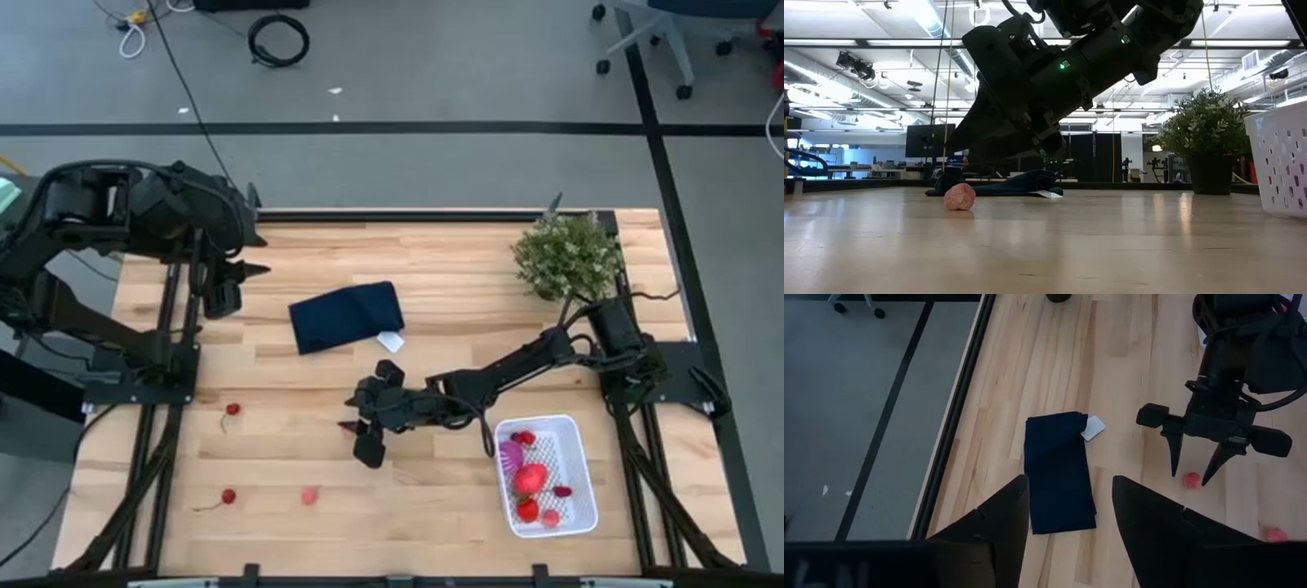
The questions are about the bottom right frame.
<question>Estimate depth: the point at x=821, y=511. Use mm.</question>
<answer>Depth: 1571 millimetres.</answer>
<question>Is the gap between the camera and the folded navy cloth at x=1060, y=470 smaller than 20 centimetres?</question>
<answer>no</answer>
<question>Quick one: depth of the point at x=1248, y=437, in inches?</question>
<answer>13 inches.</answer>
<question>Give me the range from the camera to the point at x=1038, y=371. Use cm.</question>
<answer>Roughly 58 centimetres from the viewpoint.</answer>
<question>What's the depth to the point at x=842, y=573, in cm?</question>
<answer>I'd estimate 4 centimetres.</answer>
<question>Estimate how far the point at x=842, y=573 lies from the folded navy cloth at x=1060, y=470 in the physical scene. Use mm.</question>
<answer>My estimate is 456 millimetres.</answer>
